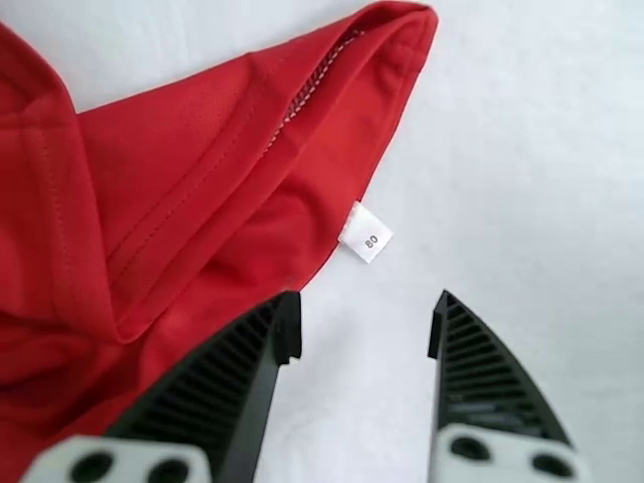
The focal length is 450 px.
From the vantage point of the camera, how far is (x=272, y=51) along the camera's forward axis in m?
0.143

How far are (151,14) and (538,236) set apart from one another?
6.00 inches

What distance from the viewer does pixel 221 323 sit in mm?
161

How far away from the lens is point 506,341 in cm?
16.6

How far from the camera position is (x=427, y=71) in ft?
0.495

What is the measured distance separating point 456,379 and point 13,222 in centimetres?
14.3

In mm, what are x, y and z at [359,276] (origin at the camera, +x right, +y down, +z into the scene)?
(14, 12, 166)

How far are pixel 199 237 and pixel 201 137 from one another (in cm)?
3.3

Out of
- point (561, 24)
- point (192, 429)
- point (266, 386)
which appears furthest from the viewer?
point (561, 24)

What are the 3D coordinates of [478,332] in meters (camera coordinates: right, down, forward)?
(0.037, 0.021, 0.107)

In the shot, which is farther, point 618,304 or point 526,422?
point 618,304

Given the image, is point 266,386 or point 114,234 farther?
point 114,234

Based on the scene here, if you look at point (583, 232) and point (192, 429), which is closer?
point (192, 429)

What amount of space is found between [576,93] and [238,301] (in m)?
0.133

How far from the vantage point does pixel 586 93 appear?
0.486 feet

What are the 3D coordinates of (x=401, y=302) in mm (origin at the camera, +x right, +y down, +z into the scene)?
(29, 22, 166)

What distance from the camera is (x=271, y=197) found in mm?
154

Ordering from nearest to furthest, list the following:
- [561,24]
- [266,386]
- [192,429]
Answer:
[192,429], [266,386], [561,24]

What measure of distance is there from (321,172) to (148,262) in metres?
0.065

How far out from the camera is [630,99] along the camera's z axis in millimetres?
147

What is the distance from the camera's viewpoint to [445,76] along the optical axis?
0.494 feet

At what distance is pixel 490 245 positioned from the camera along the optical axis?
160 mm

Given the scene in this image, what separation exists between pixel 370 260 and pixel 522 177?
0.058 m
